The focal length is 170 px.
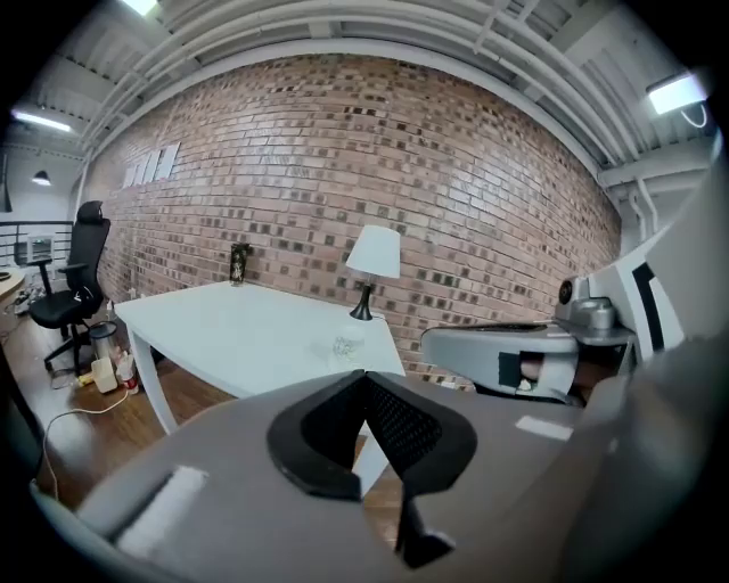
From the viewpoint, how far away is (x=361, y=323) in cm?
65.1

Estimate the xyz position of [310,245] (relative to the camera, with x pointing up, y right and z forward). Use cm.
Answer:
(21.2, -25.4, 78.6)

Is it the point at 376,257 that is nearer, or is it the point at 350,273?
the point at 376,257

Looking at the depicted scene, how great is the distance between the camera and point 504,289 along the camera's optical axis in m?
0.82

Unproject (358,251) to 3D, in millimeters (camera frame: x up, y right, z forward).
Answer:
(141, -20, 618)

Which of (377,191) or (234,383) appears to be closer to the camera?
(234,383)

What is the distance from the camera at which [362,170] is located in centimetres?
72.8

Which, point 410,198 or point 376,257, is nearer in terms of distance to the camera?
point 376,257

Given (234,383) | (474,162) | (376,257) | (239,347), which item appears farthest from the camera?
(474,162)

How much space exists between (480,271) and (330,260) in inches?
30.26

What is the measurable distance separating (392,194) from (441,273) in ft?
1.49

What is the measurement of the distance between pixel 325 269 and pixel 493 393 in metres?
0.79

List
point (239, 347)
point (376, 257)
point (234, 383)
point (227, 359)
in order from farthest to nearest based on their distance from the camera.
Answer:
point (376, 257), point (239, 347), point (227, 359), point (234, 383)

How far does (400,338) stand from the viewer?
2.806 ft

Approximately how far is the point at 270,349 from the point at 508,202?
1273mm

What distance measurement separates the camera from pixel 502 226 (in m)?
0.76

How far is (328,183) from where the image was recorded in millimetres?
740

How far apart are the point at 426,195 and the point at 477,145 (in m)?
0.50

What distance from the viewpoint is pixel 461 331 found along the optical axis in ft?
0.31

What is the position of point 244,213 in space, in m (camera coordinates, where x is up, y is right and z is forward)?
(0.404, -0.631, 0.760)

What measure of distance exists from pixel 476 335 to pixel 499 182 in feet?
3.73

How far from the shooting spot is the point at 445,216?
0.76 meters

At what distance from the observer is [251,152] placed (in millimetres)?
702
